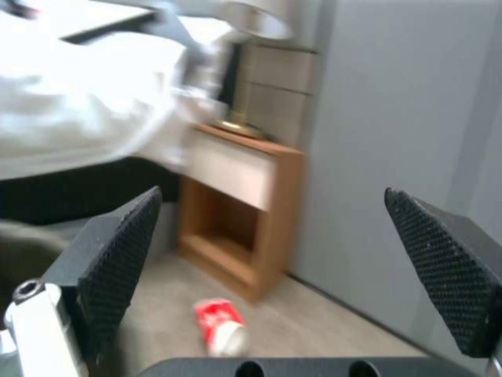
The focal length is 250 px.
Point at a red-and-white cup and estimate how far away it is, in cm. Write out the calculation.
Position in the image: (222, 325)
Edge pixels: (202, 334), (243, 321)
Size in pixels = √((243 − 202)² + (334 − 321)²) = 43 px
Physical size ≈ 11.9 cm
Distance = focal length × physical size ÷ size in pixels = 250 × 11.9 ÷ 43 = 69.2 cm
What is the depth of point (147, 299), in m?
0.84
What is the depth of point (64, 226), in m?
0.69
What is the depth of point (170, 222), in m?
1.08
